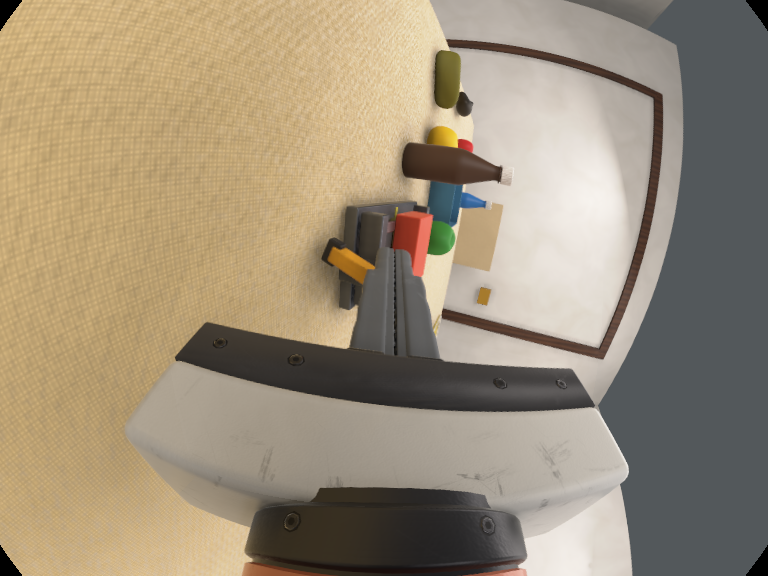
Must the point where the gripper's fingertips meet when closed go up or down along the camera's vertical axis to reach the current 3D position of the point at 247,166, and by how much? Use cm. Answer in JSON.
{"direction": "up", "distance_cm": 5.3}

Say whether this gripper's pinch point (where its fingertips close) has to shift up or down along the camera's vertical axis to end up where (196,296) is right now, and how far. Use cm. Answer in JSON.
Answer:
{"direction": "down", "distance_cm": 2.3}

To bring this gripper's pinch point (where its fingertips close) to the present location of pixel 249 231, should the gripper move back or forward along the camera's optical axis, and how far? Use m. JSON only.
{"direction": "back", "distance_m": 0.050}

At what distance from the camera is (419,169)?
1.211ft

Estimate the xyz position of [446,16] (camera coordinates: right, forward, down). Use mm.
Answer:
(579, 1658, -2517)

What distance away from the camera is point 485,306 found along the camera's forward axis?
2.46 metres

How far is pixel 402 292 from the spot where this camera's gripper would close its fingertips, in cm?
6.9

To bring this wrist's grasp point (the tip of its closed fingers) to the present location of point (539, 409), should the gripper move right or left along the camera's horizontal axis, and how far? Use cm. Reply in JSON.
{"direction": "right", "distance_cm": 3.8}

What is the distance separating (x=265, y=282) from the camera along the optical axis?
0.604 feet

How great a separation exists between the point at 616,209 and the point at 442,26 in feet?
7.40

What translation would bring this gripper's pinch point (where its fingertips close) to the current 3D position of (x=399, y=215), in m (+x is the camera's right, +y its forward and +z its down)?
(0.012, 0.113, -0.067)

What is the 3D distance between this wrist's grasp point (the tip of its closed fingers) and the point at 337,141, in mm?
119

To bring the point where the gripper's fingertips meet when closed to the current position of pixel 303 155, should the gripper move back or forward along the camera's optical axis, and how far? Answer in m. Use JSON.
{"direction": "back", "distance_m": 0.024}

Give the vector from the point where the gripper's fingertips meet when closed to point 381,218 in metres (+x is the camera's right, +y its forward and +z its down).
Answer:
(-0.008, 0.050, -0.047)

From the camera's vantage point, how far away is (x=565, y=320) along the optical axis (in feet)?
7.20

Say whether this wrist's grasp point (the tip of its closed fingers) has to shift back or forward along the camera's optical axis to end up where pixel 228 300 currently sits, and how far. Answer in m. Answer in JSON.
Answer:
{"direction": "back", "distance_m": 0.053}

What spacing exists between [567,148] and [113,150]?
2586 mm

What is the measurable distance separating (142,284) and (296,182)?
5.02 inches

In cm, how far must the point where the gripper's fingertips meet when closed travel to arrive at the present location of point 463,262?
198.5

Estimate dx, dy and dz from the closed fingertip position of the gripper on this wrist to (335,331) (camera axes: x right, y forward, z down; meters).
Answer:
(-0.061, 0.105, 0.068)
